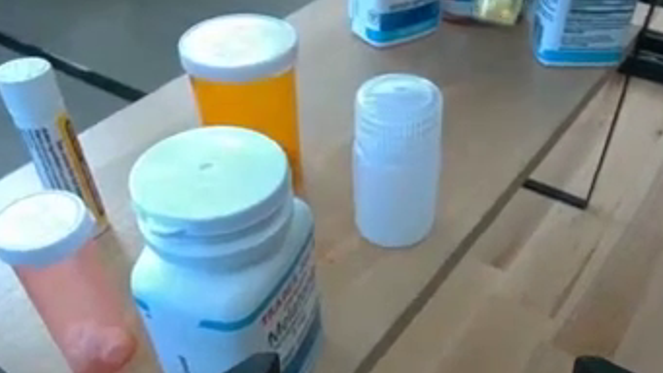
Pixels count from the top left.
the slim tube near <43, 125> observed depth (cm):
22
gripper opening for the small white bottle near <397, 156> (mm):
33
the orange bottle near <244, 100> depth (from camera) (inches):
10
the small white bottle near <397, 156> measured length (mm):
67
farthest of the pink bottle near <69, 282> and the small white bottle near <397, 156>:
small white bottle
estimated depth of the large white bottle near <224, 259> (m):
0.15
